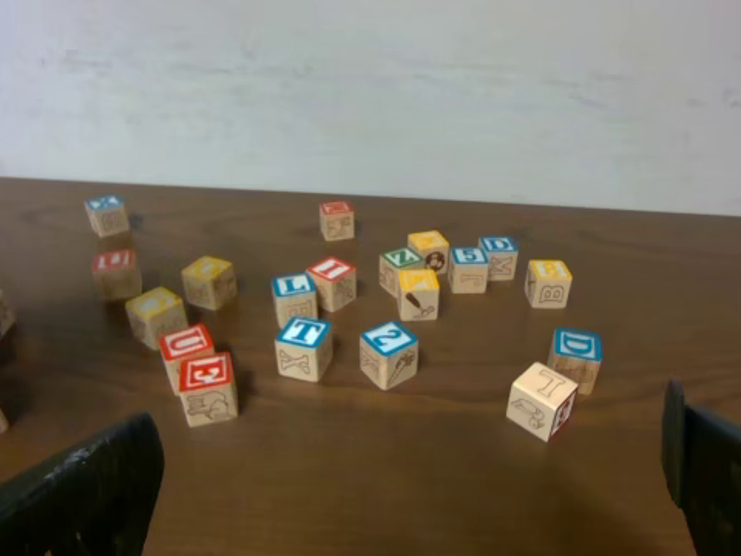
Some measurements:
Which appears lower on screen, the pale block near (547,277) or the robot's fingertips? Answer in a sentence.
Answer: The robot's fingertips are lower in the photo.
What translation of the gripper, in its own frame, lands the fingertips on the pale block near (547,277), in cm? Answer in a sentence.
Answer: Measured from the fingertips in gripper coordinates, the pale block near (547,277) lies 11.4 cm right, 10.2 cm down and 30.7 cm forward.
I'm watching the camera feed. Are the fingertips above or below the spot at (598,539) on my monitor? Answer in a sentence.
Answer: The fingertips appear above the spot at (598,539) in the image.
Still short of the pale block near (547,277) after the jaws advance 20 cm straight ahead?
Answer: Yes.
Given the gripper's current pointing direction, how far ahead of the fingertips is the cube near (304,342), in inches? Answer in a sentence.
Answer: Ignoring sideways offset, the cube near (304,342) is ahead of the fingertips along the gripper's axis by 8.3 in.
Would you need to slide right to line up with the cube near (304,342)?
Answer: No.
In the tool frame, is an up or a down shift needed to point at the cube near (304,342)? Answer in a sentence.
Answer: In the end effector's frame, the vertical direction toward the cube near (304,342) is down.
